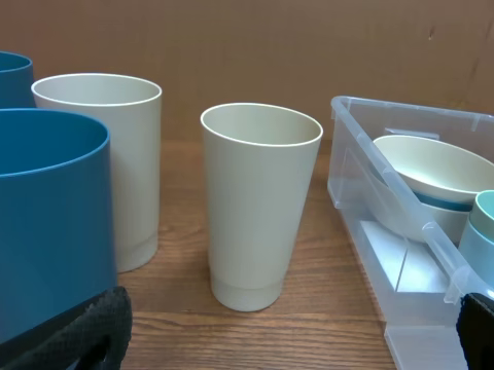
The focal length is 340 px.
<question>Relative to the hand, does the container at (x=421, y=273) fall on the left or right?
A) right B) left</question>
<answer>A</answer>
<question>In the photo, does the bowl at (x=446, y=174) appear to the left of the hand?
A) Yes B) No</question>
<answer>B</answer>
<question>how far do the fingers have to go forward to get to the container at (x=421, y=273)
A) 12.1 centimeters B) 5.7 centimeters C) 2.7 centimeters D) 25.9 centimeters</question>
<answer>A</answer>
<question>Moving forward 55 centimeters along where it's aimed, does the hand stay short of the bowl at (x=446, y=174)?
A) No B) Yes</question>
<answer>A</answer>
